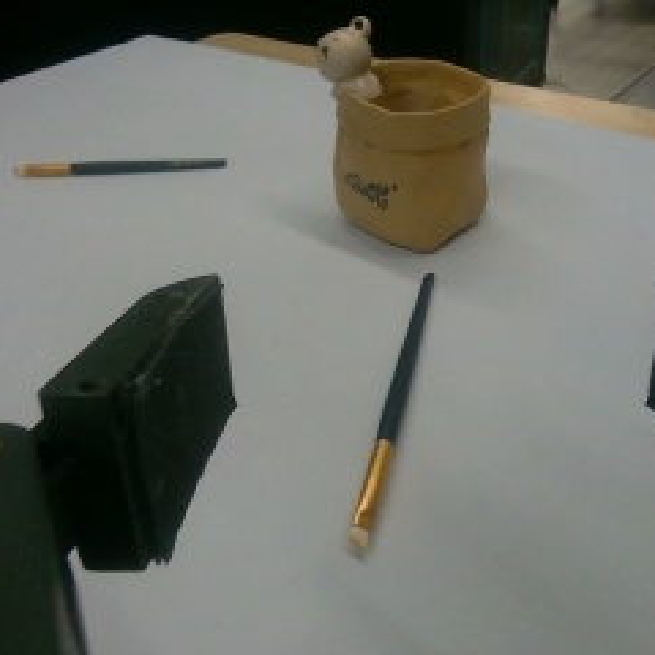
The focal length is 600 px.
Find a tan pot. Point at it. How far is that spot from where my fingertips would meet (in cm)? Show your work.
Where the fingertips would meet: pixel (447, 362), depth ≈ 11.2 cm
Tan pot: pixel (410, 151), depth ≈ 28.0 cm
Forward = object depth - fingertip depth = 28.0 - 11.2 = 16.8 cm
Right of the fingertips ≈ -0.4 cm
Down from the fingertips ≈ -8.9 cm
Distance = √(forward² + right² + down²) = √(16.8² + (-0.4)² + (-8.9)²) = 19.0 cm
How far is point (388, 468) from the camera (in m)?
0.22
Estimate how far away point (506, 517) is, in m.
0.20
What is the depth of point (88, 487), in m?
0.07
